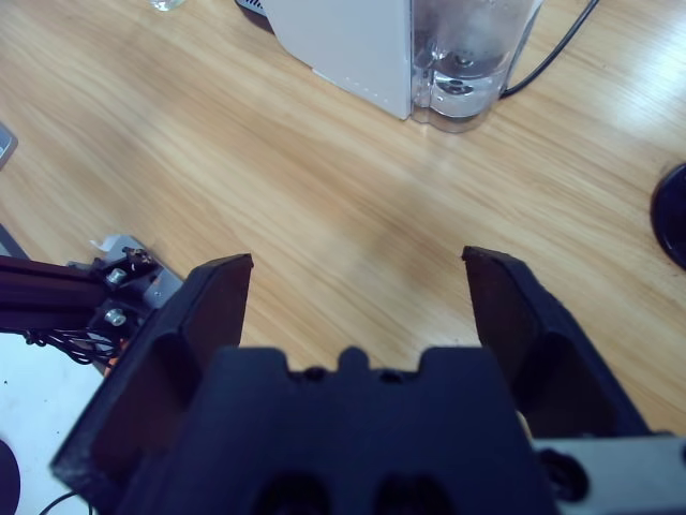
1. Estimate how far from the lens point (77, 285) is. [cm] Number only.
28.0
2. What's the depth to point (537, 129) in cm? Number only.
30.2
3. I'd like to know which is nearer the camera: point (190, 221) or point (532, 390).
point (532, 390)
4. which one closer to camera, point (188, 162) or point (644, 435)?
point (644, 435)
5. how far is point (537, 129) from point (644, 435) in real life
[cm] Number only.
32.4
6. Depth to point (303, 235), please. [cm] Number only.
32.6
